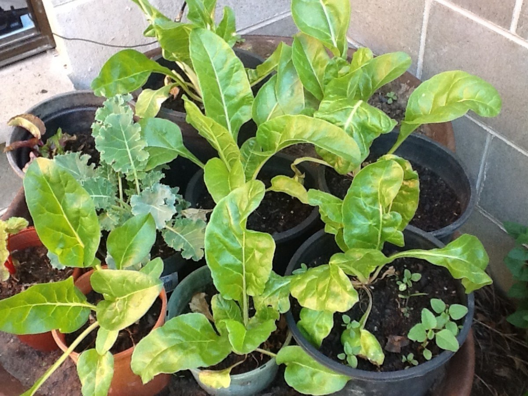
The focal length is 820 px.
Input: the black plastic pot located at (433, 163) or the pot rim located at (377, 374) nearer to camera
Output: pot rim
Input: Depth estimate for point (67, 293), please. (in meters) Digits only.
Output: 1.05
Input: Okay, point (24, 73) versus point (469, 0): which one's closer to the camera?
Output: point (469, 0)
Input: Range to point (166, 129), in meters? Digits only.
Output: 1.19
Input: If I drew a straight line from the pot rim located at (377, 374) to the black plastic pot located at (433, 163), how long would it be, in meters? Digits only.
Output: 0.40
